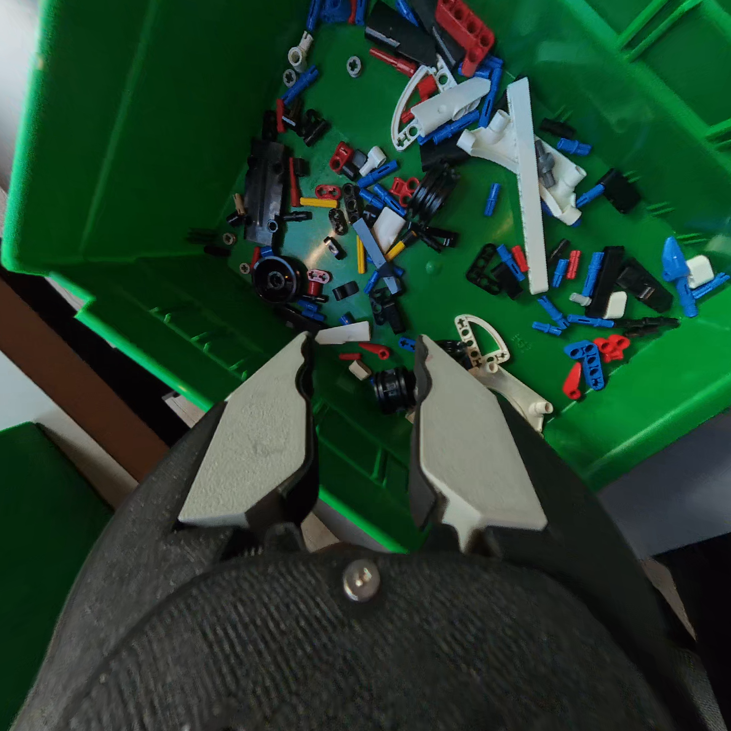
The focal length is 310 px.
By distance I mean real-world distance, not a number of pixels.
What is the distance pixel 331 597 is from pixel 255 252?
201 millimetres

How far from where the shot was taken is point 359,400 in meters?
0.205

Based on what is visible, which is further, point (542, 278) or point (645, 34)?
point (542, 278)

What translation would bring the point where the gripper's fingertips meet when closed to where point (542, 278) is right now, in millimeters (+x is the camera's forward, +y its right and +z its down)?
(23, 102, -35)

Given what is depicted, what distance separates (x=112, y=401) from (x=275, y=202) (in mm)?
176

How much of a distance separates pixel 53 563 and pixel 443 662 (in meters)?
0.236

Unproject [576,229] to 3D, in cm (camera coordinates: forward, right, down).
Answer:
(17.1, 11.8, -7.6)

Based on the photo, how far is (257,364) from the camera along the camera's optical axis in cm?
16.8

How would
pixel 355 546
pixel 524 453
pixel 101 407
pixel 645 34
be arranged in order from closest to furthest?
pixel 524 453, pixel 645 34, pixel 101 407, pixel 355 546

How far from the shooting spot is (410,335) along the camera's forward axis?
0.685ft

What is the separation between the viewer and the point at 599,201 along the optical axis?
0.165 meters

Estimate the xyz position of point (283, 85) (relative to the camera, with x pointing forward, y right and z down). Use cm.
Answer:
(17.1, -4.6, -15.6)

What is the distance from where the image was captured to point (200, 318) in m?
0.166

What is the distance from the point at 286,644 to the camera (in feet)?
0.141

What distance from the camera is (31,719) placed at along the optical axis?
0.132 ft

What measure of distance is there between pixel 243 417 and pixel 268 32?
0.602ft

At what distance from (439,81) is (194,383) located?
194 millimetres

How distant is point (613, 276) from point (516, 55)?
0.392 feet

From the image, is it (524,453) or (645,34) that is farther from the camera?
(645,34)

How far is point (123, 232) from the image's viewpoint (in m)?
0.155

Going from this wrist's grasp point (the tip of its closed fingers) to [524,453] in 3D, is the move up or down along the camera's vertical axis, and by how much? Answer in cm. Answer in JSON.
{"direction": "down", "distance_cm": 3.7}

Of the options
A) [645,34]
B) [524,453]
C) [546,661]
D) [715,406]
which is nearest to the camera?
[546,661]

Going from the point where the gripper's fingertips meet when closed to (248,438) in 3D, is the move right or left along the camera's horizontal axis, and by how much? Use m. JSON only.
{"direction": "left", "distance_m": 0.030}

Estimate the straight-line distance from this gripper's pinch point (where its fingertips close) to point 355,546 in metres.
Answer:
0.202

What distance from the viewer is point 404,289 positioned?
0.198m

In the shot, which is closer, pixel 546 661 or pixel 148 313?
pixel 546 661

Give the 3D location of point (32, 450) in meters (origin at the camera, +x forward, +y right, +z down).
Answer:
(0.188, -0.205, 0.052)
